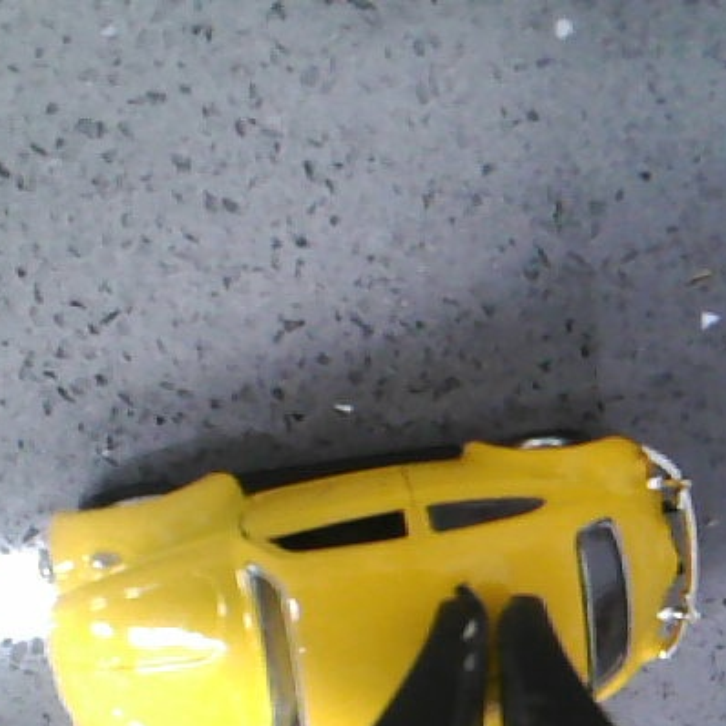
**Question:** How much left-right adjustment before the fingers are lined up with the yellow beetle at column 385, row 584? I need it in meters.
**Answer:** Left by 0.014 meters.

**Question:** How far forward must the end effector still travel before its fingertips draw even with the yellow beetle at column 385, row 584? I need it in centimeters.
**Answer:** Approximately 1.0 centimeters.

